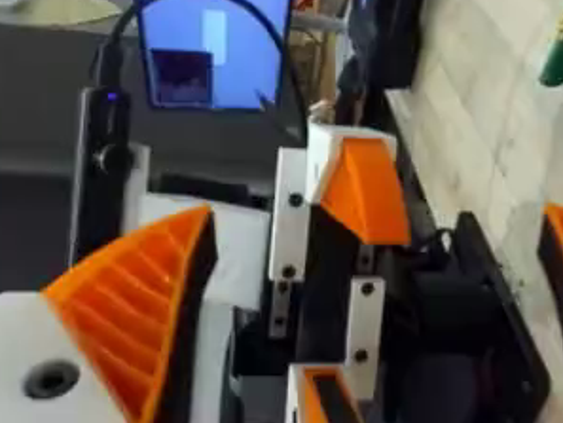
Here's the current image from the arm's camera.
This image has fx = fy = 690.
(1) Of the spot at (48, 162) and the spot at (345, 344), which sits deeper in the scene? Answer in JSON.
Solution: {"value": "spot at (48, 162)"}
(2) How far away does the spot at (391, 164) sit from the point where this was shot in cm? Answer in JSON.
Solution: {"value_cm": 30.5}
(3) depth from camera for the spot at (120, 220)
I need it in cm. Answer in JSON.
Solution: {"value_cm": 43.6}
